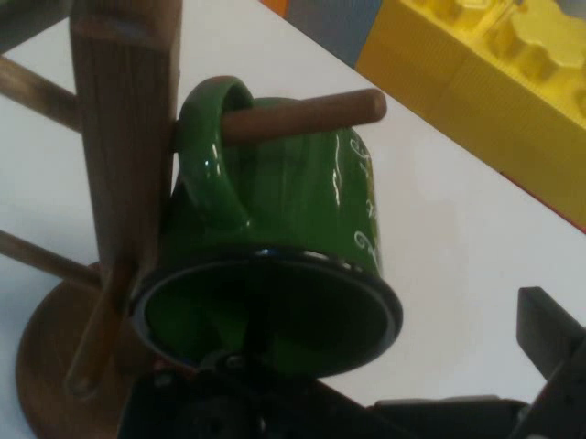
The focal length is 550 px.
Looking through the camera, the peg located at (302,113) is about 14.8 cm away.
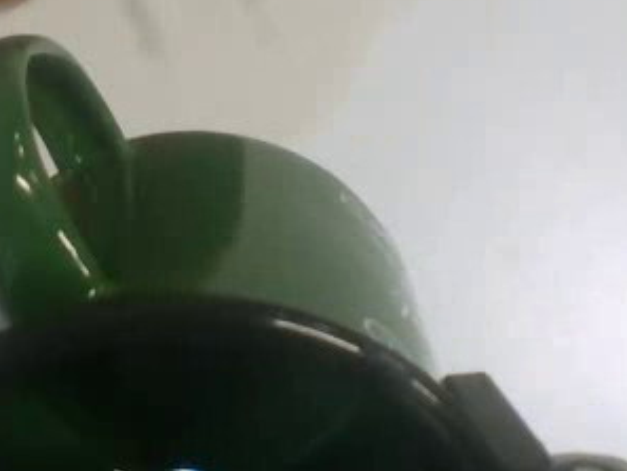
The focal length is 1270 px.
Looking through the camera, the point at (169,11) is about 38.0 cm away.
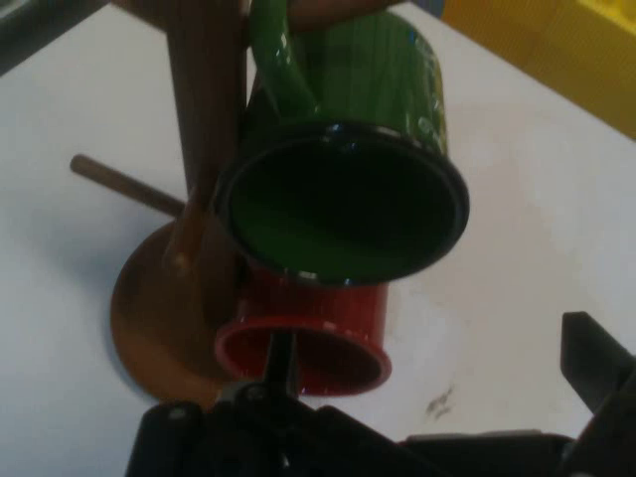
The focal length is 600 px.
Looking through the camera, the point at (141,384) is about 38.3 cm away.
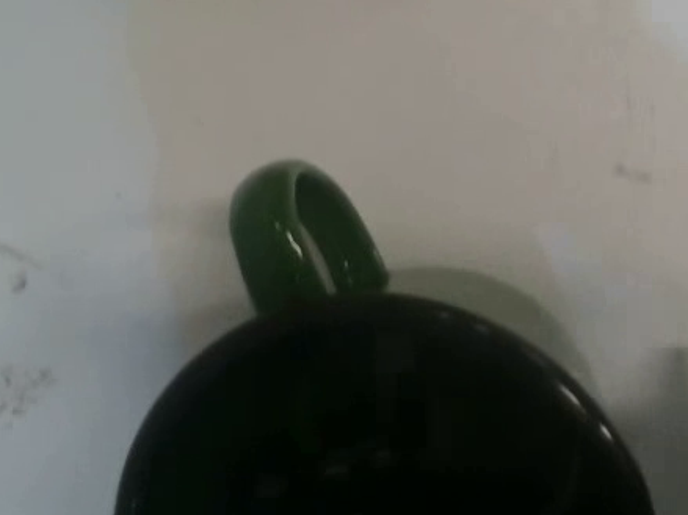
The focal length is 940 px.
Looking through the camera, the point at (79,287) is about 24.1 cm away.
